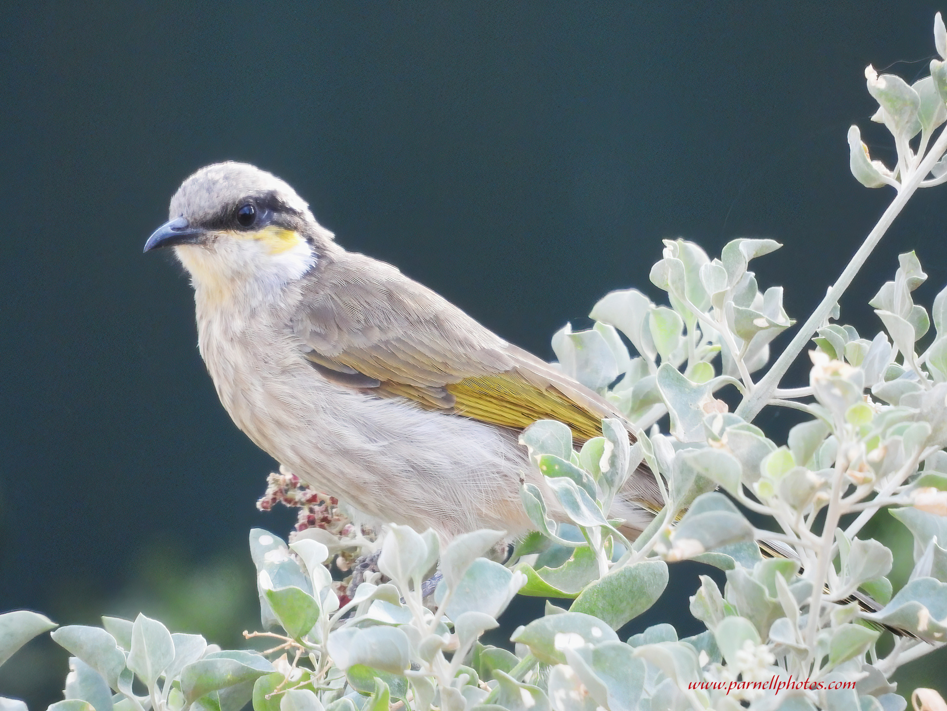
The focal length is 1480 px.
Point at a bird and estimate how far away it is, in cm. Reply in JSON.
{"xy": [367, 370], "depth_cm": 33.9}
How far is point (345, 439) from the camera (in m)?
0.321
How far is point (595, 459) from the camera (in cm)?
23.2
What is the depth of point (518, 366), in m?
0.339
